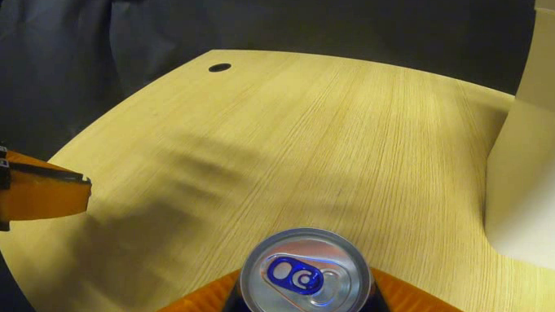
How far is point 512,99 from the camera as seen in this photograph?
38.6cm

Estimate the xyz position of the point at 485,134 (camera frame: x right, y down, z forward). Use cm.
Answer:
(32.5, -4.3, 31.5)

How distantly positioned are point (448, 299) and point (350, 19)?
22.13 inches

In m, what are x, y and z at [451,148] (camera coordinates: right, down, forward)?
(0.239, -0.014, 0.304)

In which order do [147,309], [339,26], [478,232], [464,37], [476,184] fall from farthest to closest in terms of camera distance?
[339,26]
[464,37]
[476,184]
[478,232]
[147,309]

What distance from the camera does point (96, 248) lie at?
0.764ft

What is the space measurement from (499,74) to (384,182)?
437 mm

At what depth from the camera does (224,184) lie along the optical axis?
0.984ft

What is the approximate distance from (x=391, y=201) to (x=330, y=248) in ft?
0.549

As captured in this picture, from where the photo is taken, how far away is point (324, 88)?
1.513ft

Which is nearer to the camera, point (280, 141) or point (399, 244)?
point (399, 244)

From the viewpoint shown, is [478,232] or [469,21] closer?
[478,232]

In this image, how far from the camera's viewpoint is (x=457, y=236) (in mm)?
207

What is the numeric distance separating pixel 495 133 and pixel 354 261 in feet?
1.274

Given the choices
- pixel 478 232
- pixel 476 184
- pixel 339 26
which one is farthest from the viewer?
pixel 339 26

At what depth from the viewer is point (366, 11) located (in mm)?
431

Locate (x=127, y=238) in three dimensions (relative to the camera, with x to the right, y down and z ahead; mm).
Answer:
(-170, 101, 244)

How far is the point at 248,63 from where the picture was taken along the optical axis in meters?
0.583

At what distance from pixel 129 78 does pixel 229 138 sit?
43.3cm

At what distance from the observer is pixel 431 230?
219 millimetres

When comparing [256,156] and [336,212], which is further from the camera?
[256,156]

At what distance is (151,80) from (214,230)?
0.565 meters

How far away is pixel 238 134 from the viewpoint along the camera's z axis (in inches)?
14.73
